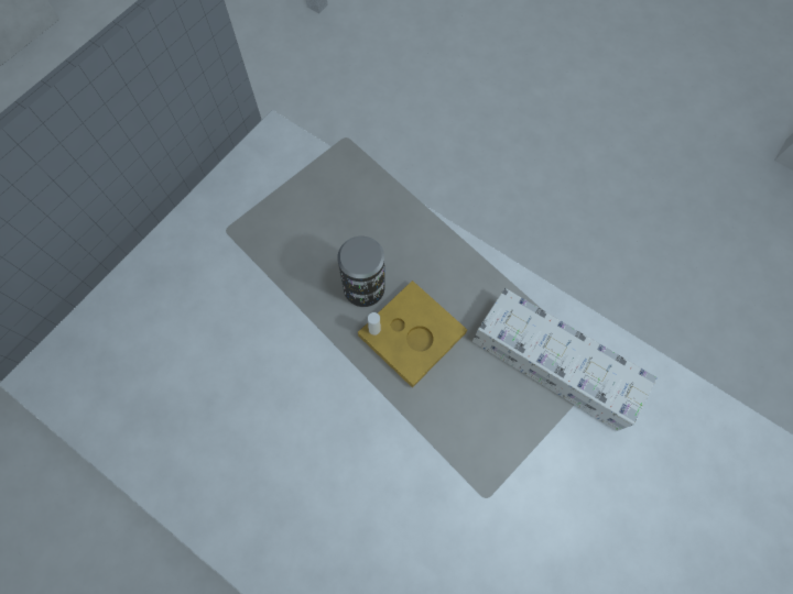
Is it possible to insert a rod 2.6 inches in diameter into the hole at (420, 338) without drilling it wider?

No

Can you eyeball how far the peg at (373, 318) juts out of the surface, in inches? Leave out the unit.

2.0

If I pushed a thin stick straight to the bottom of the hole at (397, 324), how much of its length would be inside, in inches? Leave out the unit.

0.4

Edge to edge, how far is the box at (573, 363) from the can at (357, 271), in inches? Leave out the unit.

6.2

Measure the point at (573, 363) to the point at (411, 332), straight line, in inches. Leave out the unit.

9.5

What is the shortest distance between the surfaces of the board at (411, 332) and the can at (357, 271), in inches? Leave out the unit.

0.7

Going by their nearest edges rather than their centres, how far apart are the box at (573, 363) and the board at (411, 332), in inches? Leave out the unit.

0.6

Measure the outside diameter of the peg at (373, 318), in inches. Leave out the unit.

0.7

